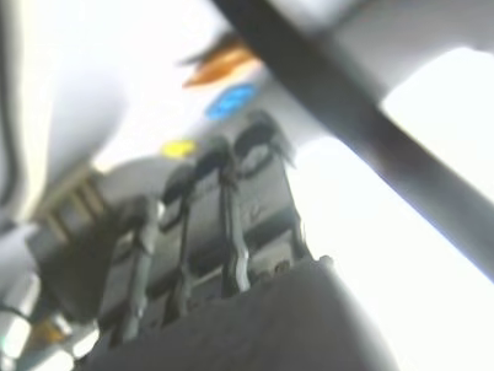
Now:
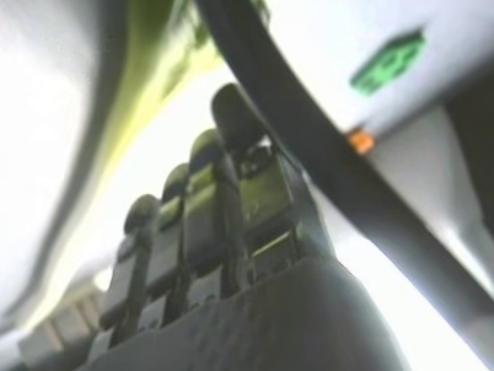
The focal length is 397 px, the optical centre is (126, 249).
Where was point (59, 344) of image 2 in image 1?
[64, 236]
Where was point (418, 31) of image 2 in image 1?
out of view
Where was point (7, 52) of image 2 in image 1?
out of view
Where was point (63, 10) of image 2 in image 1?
out of view
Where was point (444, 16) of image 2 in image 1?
out of view
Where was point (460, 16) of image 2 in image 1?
out of view
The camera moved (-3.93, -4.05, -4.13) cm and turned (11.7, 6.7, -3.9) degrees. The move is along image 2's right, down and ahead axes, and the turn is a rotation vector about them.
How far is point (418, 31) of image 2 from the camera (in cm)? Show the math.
Match in image 1: out of view, so can't triangulate
Depth ≈ 36.2 cm
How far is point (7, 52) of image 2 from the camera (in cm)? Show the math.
Match in image 1: out of view, so can't triangulate
Depth ≈ 15.8 cm
